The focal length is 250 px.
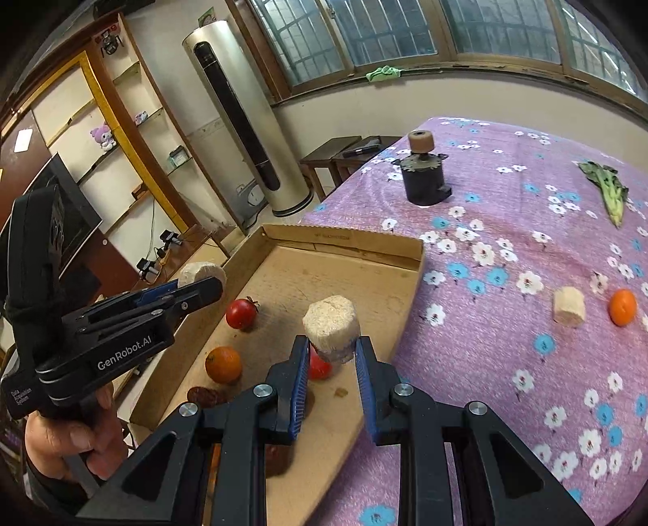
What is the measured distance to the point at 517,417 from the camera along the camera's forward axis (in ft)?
0.390

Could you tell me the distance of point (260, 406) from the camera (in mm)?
71

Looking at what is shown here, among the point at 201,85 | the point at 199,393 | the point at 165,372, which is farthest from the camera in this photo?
the point at 201,85

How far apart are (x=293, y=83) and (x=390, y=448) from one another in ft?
7.184

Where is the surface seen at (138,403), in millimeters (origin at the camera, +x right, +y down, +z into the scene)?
(-204, 132, 180)

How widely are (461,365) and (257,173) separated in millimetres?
1910

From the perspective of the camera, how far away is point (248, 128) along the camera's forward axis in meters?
1.423

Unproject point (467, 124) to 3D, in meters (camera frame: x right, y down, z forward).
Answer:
(0.326, -0.368, 0.442)

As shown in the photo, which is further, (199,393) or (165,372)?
(165,372)

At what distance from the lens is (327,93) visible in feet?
4.212

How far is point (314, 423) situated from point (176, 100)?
206.2 cm

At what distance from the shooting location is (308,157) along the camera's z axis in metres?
1.409

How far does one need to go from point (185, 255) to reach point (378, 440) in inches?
69.63

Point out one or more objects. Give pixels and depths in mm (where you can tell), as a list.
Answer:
- small orange [622, 308]
- flowered cloth [506, 364]: 148 mm
- green leafy vegetable [607, 190]
- tan wheel [421, 141]: 255 mm

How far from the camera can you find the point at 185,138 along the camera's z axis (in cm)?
133.9

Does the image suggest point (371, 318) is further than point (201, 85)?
No

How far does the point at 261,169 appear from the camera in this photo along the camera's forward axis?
1678 millimetres

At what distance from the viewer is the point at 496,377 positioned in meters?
0.146
